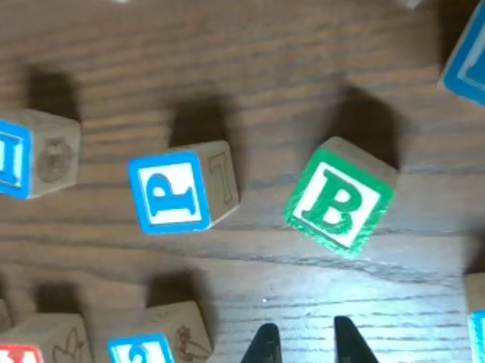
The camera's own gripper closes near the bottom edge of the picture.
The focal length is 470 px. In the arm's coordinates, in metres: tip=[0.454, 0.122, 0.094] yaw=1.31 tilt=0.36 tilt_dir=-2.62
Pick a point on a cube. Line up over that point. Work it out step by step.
Cube: pixel (344, 190)
Spot straight below the gripper: (347, 253)
Offset right in the picture ≈ -0.001 m
Offset up in the picture ≈ 0.022 m
Picture right, in the arm's axes = (cos(yaw), sin(yaw)) = (cos(1.31), sin(1.31)) = (0.258, 0.966)
Picture up, in the arm's axes = (-sin(yaw), cos(yaw)) = (-0.966, 0.258)
Move = offset right × picture right + offset up × picture up = -0.001 × (0.258, 0.966) + 0.022 × (-0.966, 0.258) = (-0.022, 0.005) m
Goal = tip + move = (0.454, 0.122) + (-0.022, 0.005) = (0.432, 0.127) m
Length of the move = √((-0.022)² + 0.005²) = 0.023 m
Lined up before moving (within 0.02 m)? 0.023 ≥ 0.02, so no
